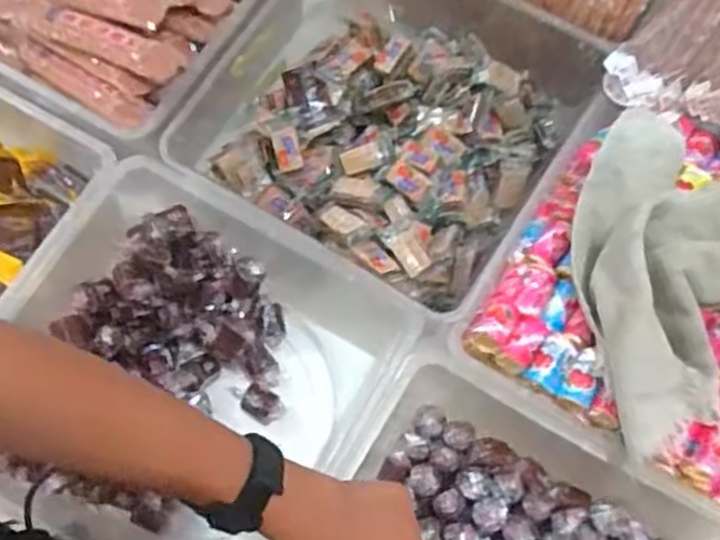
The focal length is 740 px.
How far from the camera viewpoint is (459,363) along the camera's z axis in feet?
1.898

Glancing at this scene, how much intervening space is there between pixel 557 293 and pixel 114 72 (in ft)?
1.377

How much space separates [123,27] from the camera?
2.160 ft

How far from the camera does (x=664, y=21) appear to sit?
0.616 m

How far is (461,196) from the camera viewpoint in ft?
2.271

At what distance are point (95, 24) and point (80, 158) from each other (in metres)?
0.130

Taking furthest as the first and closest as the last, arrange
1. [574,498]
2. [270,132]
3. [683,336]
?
[270,132] > [574,498] > [683,336]

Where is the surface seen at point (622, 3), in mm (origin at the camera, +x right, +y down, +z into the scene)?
(220, -220, 628)

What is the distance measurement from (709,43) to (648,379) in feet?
0.943

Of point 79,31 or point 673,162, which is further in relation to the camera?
point 79,31

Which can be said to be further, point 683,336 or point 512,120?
point 512,120

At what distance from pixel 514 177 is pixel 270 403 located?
307 millimetres

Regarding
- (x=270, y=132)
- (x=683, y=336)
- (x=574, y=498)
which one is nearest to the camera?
(x=683, y=336)

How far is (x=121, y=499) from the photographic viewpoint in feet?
2.032

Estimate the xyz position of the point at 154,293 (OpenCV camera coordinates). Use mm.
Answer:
(-181, 22, 659)

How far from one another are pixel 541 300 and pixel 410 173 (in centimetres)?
18.5

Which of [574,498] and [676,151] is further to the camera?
[574,498]

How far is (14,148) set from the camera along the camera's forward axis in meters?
0.738

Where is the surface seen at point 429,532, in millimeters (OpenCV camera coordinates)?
(57, 217, 592)

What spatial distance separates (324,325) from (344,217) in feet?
0.390

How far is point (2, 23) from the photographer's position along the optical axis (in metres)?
0.693

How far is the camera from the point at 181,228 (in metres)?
0.668

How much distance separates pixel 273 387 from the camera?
700 millimetres
